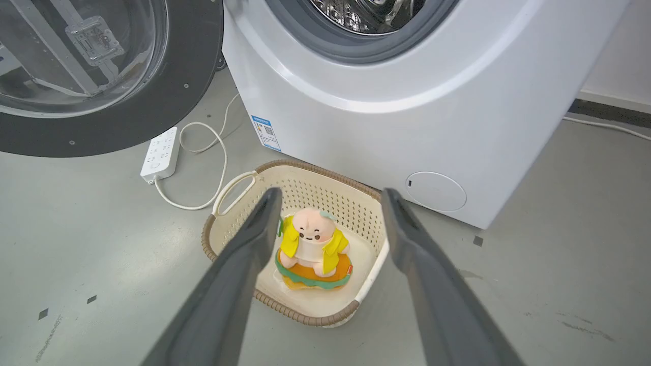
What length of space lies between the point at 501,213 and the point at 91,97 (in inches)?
30.68

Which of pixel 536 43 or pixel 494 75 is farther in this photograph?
pixel 494 75

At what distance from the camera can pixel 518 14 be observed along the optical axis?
0.246 metres

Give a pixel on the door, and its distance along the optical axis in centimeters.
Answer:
(153, 117), 44.4 centimeters

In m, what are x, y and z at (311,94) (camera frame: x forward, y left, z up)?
(0.480, 0.024, 0.165)

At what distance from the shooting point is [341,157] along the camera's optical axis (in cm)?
56.1

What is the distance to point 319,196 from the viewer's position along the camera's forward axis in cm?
52.1

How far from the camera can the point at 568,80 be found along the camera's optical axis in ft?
0.815

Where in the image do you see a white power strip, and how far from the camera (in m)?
[160, 155], 0.793 m

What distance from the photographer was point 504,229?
50.1cm

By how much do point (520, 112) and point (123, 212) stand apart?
2.988ft

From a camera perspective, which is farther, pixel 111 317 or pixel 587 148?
pixel 587 148

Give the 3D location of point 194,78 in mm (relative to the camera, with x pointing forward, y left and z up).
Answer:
(447, 234, 183)

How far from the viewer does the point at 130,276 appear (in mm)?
549

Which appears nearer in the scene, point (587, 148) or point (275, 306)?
point (275, 306)

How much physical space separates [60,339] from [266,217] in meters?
0.724

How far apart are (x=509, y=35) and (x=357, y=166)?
1.123ft

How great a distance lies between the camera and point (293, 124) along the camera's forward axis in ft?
1.888

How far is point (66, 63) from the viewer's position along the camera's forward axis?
33.6cm
